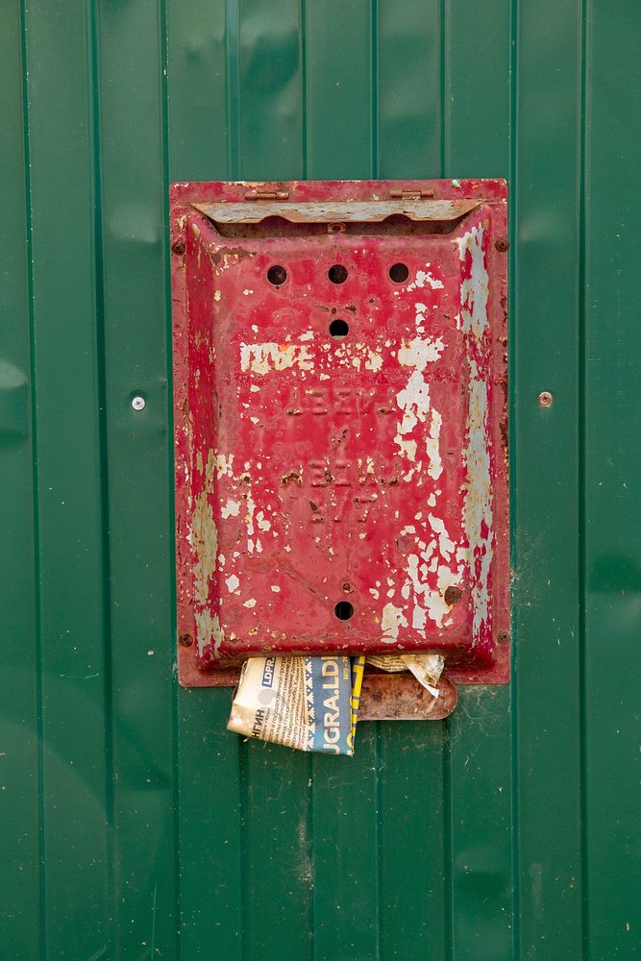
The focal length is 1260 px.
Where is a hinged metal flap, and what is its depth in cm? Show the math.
Location: (337, 210)
Edge pixels: (201, 212), (478, 205)
Size in pixels = √((478 - 201)² + (212 - 205)²) = 277 px
Real size ≈ 20.6 cm
Depth = focal length · real size / size in pixels = 1260 · 20.6 / 277 = 93.7 cm
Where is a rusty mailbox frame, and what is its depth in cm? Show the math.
Location: (358, 414)
Edge pixels: (335, 184), (366, 687)
Size in pixels = √((366 - 335)² + (687 - 184)²) = 504 px
Real size ≈ 37.1 cm
Depth = focal length · real size / size in pixels = 1260 · 37.1 / 504 = 92.8 cm
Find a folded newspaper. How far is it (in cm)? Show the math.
Location: (313, 698)
Edge pixels: (231, 715), (442, 669)
Size in pixels = √((442 - 231)² + (715 - 669)²) = 216 px
Real size ≈ 16.6 cm
Depth = focal length · real size / size in pixels = 1260 · 16.6 / 216 = 96.8 cm
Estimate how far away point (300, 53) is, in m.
0.99
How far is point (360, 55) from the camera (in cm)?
99.2
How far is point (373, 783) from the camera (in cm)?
101.2
